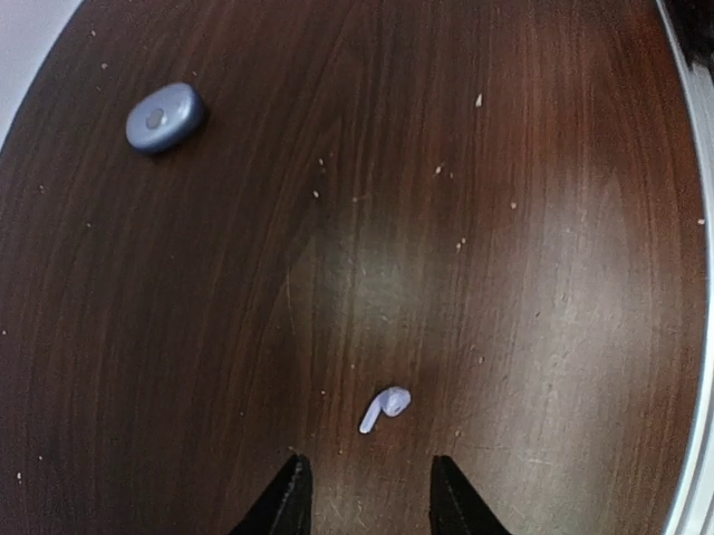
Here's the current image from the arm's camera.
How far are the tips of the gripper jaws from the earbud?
0.095m
